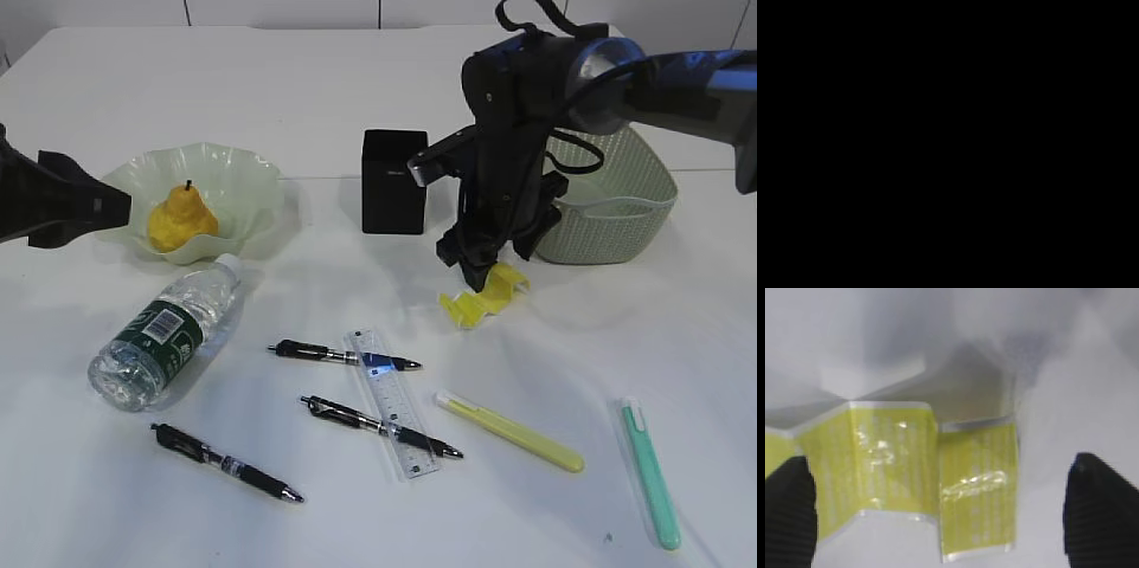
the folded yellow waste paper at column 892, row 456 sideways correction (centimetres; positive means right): -1.4
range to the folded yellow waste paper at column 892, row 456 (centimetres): 15.0
